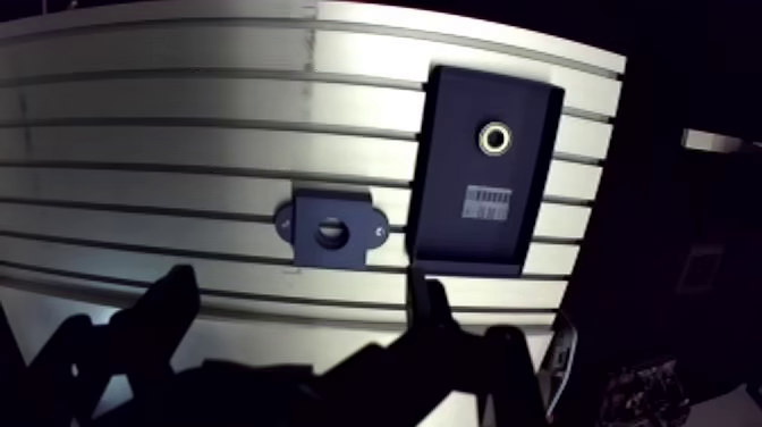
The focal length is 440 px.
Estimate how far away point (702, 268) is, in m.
1.707
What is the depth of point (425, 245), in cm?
46.3
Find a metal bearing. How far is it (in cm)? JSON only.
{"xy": [496, 135], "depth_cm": 41.5}
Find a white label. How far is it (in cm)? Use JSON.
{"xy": [488, 199], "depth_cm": 44.4}
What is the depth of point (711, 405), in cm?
212.9
